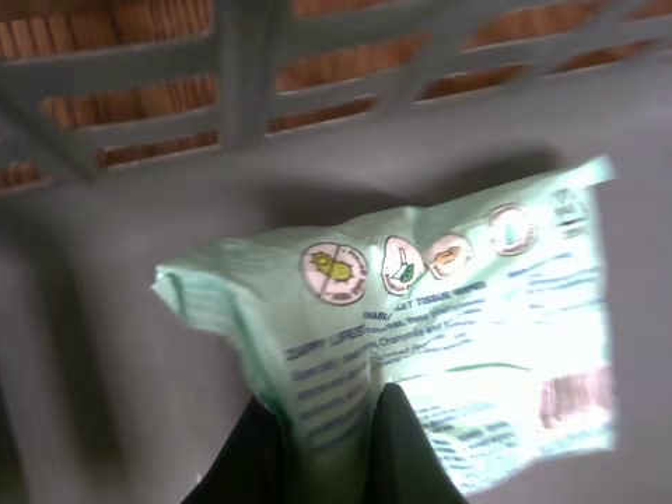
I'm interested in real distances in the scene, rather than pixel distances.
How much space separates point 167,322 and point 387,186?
7.0cm

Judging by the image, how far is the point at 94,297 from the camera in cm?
11.0

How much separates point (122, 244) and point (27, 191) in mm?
25

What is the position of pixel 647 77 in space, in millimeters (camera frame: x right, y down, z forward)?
(94, -53, 144)

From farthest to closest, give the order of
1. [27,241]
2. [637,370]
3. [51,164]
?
[637,370] > [27,241] > [51,164]

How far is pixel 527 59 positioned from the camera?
10.2cm

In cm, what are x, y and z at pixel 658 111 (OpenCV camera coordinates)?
(10.1, -4.4, 15.0)

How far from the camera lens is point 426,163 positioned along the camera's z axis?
0.13 metres

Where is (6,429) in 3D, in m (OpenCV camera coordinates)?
(-0.081, 0.044, 0.105)

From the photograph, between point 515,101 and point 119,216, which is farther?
point 515,101

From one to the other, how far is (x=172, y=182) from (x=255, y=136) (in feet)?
0.10

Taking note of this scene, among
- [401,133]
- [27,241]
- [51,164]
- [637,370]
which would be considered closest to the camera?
[51,164]

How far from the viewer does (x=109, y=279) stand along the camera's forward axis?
0.363ft

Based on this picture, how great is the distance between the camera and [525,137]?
0.14m

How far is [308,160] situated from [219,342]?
0.05m

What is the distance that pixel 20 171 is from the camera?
92 millimetres

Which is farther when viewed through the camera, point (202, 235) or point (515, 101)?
point (515, 101)

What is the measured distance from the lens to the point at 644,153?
0.492 ft

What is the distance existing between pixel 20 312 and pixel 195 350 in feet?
0.14

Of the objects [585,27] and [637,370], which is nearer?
[585,27]

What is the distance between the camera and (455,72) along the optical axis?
9.5 cm

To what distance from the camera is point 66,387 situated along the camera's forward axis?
0.356 feet
